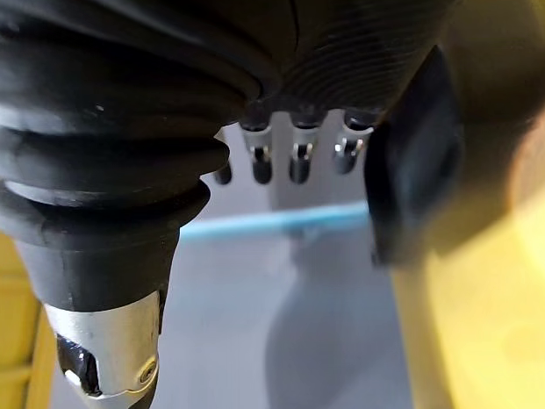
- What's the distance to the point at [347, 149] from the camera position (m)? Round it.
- about 0.14 meters
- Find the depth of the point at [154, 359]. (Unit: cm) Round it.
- about 8 centimeters
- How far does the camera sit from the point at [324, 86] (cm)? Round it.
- about 8 centimeters
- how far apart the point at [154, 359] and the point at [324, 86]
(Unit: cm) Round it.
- about 10 centimeters
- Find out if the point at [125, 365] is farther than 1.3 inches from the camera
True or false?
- true
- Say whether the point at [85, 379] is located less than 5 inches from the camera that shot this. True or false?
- true
